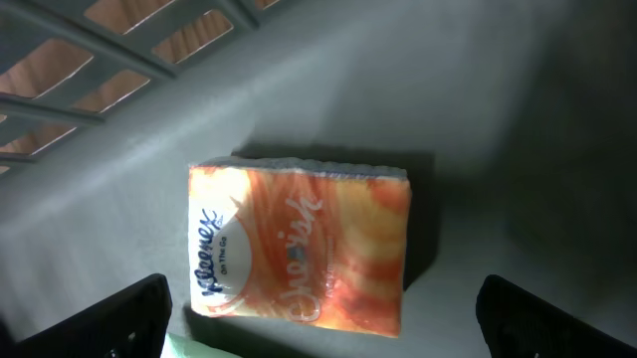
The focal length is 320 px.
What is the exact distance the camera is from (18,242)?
0.151m

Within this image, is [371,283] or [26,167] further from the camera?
[26,167]

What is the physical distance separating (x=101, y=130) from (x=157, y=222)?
0.044 meters

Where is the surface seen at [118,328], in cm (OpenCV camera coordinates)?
(-4.7, 3.5, 7.4)

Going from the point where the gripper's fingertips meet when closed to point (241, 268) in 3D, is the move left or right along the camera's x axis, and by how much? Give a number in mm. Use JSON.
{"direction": "left", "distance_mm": 24}

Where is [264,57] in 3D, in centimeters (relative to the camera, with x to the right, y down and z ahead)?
(-2.2, -4.7, 12.3)

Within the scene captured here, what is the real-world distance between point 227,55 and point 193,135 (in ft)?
0.118

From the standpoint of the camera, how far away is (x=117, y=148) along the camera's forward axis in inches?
5.40

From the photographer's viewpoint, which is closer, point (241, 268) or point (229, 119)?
point (241, 268)

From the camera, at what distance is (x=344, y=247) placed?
0.095 metres

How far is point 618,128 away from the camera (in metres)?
0.108

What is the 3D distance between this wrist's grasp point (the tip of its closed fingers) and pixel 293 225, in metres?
0.021

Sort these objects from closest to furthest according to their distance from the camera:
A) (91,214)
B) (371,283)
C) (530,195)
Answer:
(371,283)
(530,195)
(91,214)

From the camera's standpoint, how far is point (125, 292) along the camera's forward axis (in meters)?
0.079

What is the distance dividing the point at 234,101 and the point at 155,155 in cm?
4.2

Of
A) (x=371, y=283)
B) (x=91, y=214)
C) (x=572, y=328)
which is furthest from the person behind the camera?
(x=91, y=214)

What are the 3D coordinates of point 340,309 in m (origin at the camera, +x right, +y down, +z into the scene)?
(0.006, 0.039, 0.097)

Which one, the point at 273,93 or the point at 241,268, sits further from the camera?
the point at 273,93

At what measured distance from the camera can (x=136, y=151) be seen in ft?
0.450

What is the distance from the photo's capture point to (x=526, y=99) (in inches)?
4.45

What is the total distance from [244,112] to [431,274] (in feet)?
0.317

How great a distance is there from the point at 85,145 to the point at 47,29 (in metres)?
0.069

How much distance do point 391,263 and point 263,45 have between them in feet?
0.294

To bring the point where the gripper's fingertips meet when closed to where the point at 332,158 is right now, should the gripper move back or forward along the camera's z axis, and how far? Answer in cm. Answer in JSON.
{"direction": "forward", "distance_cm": 3.1}

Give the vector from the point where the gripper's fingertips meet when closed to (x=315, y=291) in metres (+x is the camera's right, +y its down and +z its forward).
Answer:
(-0.001, 0.000, 0.003)

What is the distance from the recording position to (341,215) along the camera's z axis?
9.4 cm

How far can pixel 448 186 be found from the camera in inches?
4.72
